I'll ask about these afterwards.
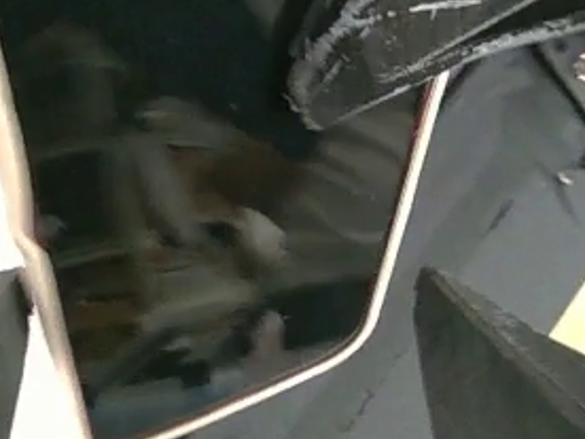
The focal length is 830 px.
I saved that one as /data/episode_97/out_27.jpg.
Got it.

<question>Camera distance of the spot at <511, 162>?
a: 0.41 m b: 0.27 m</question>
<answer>a</answer>
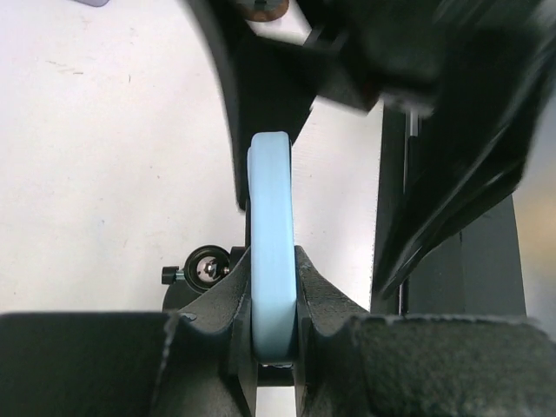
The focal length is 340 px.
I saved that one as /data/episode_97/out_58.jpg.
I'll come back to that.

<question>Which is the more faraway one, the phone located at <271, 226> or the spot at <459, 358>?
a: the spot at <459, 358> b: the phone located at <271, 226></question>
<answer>b</answer>
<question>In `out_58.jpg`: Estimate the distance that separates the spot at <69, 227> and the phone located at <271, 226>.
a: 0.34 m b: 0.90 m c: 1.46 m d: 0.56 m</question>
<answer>a</answer>
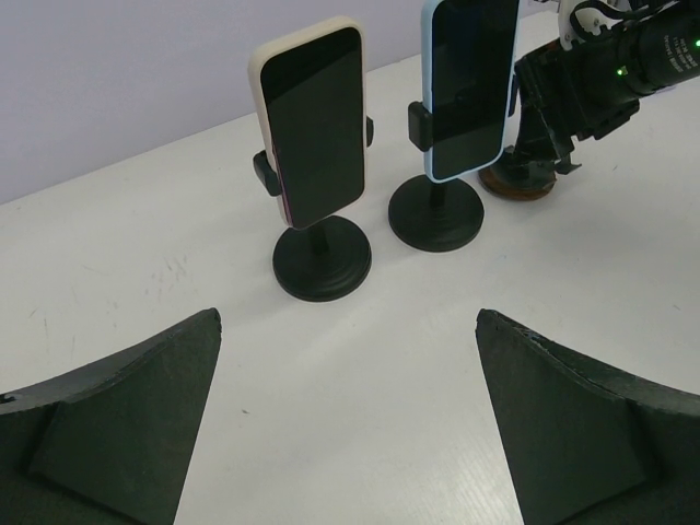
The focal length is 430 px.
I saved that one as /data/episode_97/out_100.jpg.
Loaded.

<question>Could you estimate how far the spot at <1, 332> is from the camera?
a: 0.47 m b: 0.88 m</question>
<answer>a</answer>
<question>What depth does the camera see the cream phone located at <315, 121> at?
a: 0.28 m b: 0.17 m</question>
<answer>a</answer>
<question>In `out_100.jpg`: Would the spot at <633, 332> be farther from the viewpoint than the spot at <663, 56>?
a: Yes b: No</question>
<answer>a</answer>
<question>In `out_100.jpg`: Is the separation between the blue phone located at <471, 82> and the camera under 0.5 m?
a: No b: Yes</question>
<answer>b</answer>
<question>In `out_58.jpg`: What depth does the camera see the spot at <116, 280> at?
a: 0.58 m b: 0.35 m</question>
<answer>b</answer>
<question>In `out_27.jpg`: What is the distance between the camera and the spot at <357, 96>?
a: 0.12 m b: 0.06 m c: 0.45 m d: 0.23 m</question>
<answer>a</answer>
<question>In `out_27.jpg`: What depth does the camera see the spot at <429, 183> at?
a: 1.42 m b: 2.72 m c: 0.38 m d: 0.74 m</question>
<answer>c</answer>
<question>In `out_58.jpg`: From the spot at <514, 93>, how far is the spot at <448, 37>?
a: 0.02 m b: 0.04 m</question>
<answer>b</answer>
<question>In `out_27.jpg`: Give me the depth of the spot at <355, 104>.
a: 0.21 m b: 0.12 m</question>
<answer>b</answer>
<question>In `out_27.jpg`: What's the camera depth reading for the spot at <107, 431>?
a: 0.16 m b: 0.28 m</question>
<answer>a</answer>
